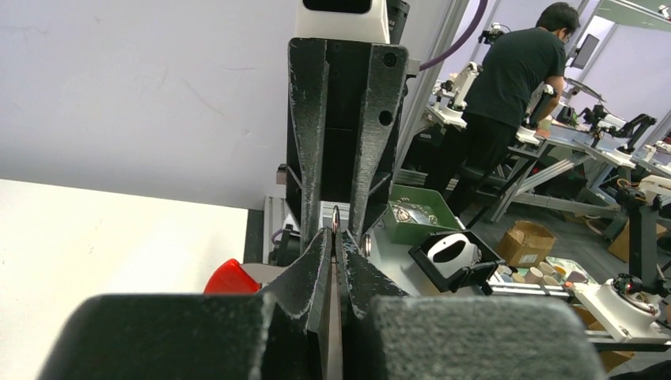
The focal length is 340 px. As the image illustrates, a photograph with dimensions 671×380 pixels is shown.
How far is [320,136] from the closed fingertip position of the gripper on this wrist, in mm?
63

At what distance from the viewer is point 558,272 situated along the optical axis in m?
2.50

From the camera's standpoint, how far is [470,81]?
1989 millimetres

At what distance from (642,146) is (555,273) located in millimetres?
1294

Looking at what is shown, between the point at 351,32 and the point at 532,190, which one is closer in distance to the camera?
the point at 351,32

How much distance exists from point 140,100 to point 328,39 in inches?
25.35

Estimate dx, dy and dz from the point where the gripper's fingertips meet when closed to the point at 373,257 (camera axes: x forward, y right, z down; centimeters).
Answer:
(64.8, 8.0, 13.1)

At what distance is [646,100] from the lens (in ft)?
9.83

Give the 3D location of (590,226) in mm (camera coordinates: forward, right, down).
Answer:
(3628, 2681, 349)

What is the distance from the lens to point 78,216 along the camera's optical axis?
0.65m

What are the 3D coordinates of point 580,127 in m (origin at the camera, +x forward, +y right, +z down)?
(3.038, 2.152, -0.593)

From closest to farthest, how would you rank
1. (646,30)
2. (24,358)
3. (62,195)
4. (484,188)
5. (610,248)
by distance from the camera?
(24,358) → (62,195) → (484,188) → (646,30) → (610,248)

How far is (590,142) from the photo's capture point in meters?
2.71

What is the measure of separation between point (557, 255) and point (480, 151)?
1.58 metres

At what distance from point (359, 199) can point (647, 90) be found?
13.139ft

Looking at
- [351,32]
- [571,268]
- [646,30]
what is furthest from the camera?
[646,30]

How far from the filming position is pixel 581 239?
3.29 metres

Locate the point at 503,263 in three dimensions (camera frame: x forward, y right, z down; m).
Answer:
(0.797, 0.382, 0.163)

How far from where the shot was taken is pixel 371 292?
8.0 centimetres

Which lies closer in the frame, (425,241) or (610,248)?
(425,241)

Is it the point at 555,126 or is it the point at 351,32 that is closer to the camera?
the point at 351,32

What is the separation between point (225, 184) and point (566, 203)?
3.52 meters

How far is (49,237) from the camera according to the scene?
1.943ft

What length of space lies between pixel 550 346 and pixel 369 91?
177 mm

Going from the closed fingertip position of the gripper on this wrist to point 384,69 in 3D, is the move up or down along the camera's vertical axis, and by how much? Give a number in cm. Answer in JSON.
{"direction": "up", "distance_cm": 8.9}

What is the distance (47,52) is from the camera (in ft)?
2.04

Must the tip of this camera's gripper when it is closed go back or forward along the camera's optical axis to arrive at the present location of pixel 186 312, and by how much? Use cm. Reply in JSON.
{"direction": "back", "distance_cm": 11.7}
